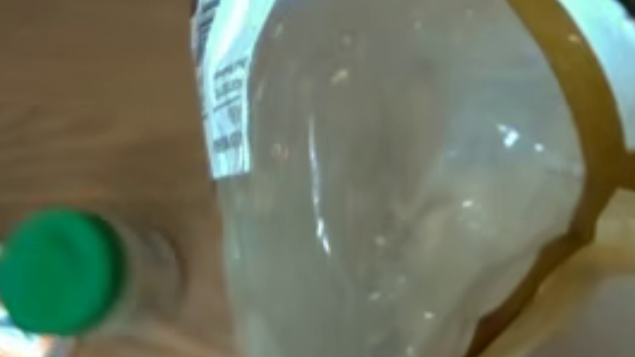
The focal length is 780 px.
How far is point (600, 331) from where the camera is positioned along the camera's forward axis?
1.321 ft

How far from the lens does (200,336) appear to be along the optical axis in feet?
1.56

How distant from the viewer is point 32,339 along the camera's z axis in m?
0.47

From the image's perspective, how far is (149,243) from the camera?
46.6 cm

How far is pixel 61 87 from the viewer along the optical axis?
538 millimetres

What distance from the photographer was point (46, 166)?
53.0cm
